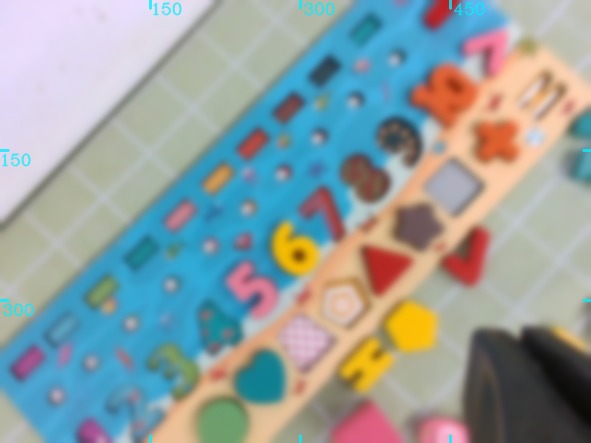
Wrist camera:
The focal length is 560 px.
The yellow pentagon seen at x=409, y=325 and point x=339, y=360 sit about 6 cm from each other.
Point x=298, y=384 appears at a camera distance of 41 cm.
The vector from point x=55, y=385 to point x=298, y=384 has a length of 18 cm.
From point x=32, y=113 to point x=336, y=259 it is 24 cm.
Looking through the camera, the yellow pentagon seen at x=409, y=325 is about 40 cm away.
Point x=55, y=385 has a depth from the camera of 41 cm.
